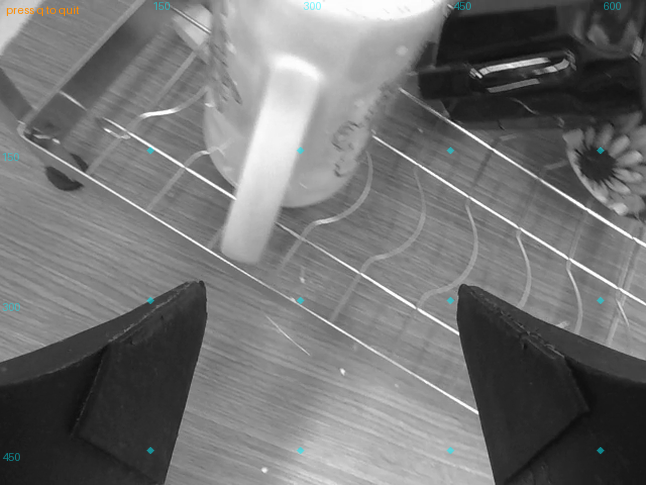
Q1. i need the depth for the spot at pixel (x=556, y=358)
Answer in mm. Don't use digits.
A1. Eighty-six millimetres

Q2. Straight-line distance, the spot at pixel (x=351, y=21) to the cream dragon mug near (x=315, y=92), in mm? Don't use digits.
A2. Twenty-eight millimetres

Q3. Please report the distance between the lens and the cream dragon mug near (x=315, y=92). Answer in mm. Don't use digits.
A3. One hundred forty-seven millimetres

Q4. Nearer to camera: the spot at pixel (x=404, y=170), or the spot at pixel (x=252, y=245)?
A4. The spot at pixel (x=252, y=245)

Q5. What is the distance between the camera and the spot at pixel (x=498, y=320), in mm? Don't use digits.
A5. One hundred eighteen millimetres

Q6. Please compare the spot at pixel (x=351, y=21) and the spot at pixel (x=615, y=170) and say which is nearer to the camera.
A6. The spot at pixel (x=351, y=21)

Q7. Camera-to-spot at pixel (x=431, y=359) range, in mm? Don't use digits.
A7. Two hundred eighty-eight millimetres

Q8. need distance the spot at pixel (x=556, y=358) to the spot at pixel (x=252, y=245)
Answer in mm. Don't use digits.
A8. One hundred twenty-one millimetres

